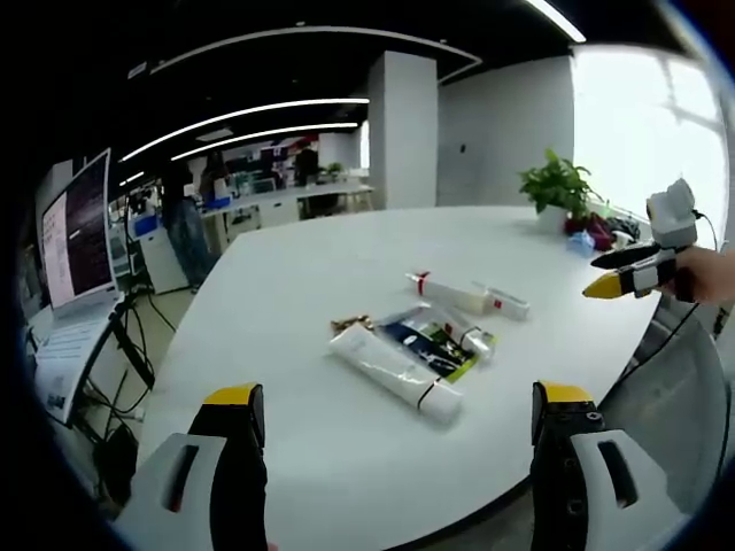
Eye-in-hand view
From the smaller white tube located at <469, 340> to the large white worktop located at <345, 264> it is 15.1 inches.
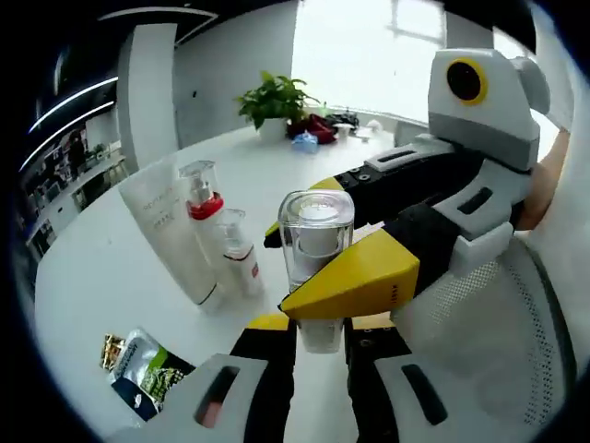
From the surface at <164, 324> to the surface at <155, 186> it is 7.4 inches.
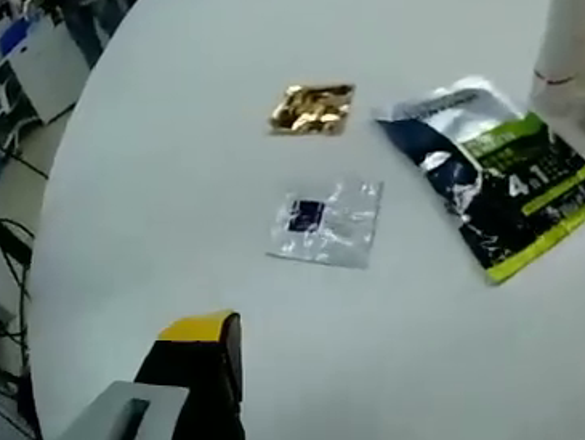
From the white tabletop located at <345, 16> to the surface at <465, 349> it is 15.2 inches.
